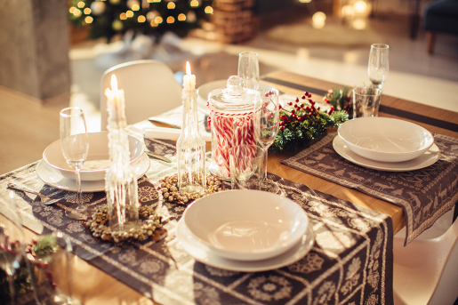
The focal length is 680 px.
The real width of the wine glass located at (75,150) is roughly 5 centimetres.
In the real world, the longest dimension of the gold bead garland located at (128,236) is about 16 centimetres.
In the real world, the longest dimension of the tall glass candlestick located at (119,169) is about 31 centimetres.
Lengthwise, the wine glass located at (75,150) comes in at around 23 centimetres.
